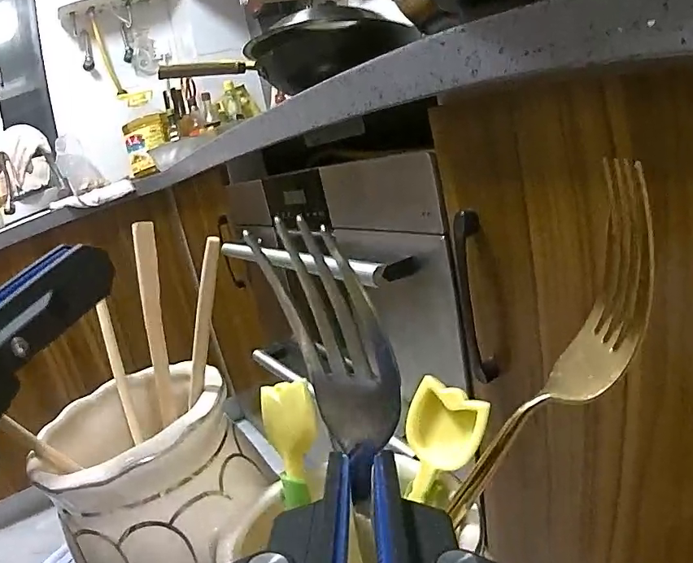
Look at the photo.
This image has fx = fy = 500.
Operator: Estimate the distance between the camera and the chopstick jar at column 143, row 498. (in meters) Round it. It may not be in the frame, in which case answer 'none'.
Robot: 0.13
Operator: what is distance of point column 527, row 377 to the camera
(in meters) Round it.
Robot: 0.39
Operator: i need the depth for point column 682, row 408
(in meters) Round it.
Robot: 0.27
